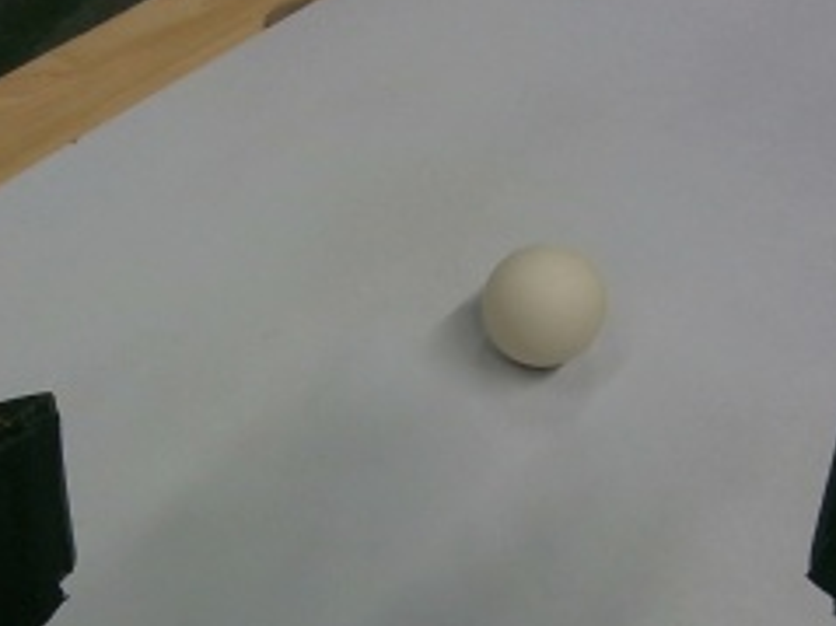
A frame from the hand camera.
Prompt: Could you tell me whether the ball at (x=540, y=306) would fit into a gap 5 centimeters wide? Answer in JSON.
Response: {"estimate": true}

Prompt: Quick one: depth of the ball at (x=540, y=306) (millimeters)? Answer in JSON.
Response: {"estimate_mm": 236}

